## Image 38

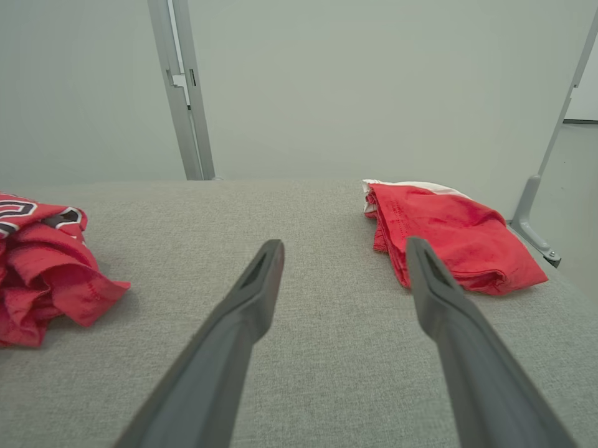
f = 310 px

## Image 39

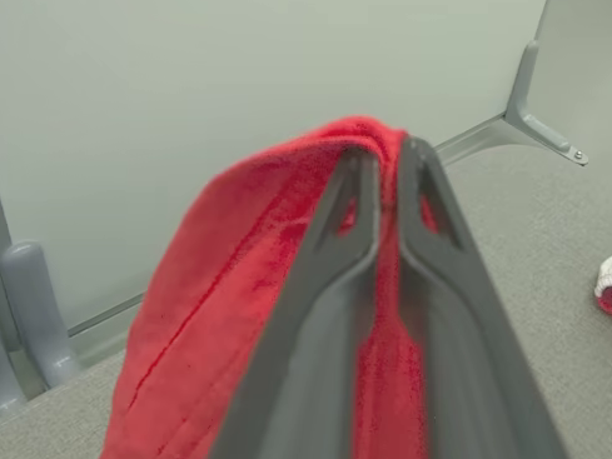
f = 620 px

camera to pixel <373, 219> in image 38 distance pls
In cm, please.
38.3 cm.

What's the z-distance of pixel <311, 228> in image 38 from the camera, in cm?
36.4 cm.

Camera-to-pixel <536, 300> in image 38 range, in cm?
26.7 cm.

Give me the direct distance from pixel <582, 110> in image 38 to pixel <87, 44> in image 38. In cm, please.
391.4 cm.

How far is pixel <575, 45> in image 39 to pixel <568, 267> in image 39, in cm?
148.4 cm.

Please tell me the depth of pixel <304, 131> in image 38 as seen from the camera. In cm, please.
79.2 cm.

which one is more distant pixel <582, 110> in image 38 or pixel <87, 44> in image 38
Pixel <582, 110> in image 38.

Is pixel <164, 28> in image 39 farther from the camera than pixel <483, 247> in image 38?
Yes.

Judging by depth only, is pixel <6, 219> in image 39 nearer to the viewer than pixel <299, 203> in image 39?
No.

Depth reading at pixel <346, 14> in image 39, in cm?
76.8 cm.

